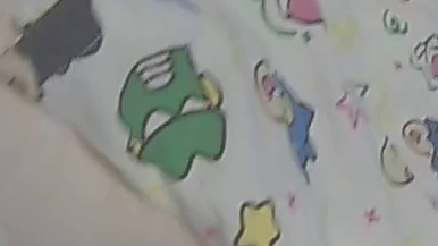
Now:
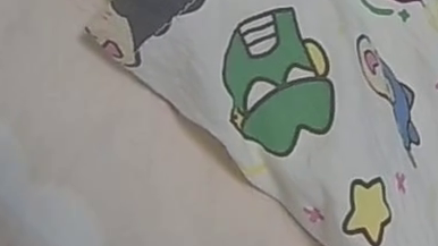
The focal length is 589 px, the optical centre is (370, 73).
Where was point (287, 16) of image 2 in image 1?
[183, 53]
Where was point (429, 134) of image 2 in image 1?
[326, 152]
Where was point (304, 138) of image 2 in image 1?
[198, 164]
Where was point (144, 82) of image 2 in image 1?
[49, 113]
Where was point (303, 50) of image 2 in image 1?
[198, 84]
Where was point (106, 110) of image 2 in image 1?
[14, 137]
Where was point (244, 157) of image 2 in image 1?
[142, 180]
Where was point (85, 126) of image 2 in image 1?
out of view
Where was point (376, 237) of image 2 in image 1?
out of view
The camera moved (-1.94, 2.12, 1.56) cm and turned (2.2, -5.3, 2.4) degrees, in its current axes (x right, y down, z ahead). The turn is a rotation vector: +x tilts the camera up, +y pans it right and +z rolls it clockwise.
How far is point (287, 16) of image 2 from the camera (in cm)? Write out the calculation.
In image 1: (183, 53)
Lens distortion: small
Without the rotation = (183, 53) rotated by (-2.2, 5.3, -2.4) degrees = (241, 82)
Disparity in y = 82 - 16 = 66 px
Pixels from centre = 82 - 73 = 9 px
Depth = (focal length * move down - pixels from centre * move ahead) / disparity = (589 * 2.12 - 9 * 1.56) / 66 = (1248.68 - 14.04) / 66 = 1234.64 / 66 = 18.7 cm
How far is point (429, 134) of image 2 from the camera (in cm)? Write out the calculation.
In image 1: (326, 152)
Lens distortion: small
Without the rotation = (326, 152) rotated by (-2.2, 5.3, -2.4) degrees = (384, 176)
Disparity in x = 384 - 429 = -45 px
Pixels from centre = 384 - 370 = 14 px
Depth = (focal length * move right - pixels from centre * move ahead) / disparity = (589 * (-1.94) - 14 * 1.56) / (-45) = (-1142.66 - 21.84) / (-45) = -1164.5 / (-45) = 25.9 cm
